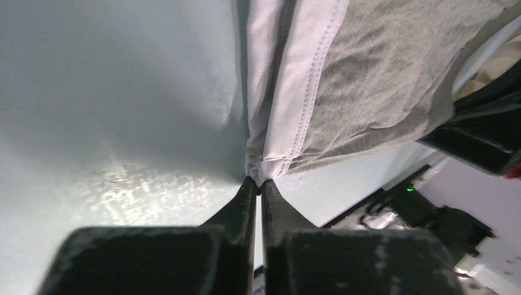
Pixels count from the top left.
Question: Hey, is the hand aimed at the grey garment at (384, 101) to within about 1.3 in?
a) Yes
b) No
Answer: b)

